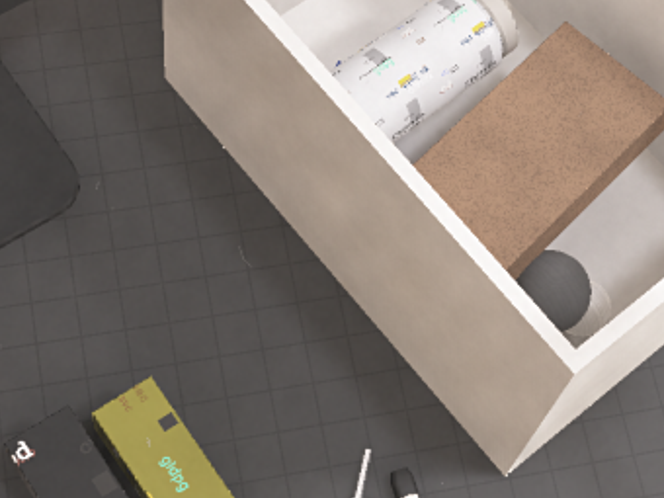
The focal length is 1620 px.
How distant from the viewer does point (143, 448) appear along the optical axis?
1.047m

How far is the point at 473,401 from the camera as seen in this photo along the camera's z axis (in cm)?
105.9

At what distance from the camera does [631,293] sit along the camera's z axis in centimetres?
115.3

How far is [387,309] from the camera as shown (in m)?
1.091

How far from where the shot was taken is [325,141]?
999 millimetres

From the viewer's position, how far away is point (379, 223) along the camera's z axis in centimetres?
100.6

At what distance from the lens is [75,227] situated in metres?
1.142

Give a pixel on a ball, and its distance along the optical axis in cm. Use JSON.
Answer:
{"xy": [557, 288], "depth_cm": 105.9}

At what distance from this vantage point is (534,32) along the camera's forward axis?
123.0cm

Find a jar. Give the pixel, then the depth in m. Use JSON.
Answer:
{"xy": [430, 57], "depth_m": 1.091}
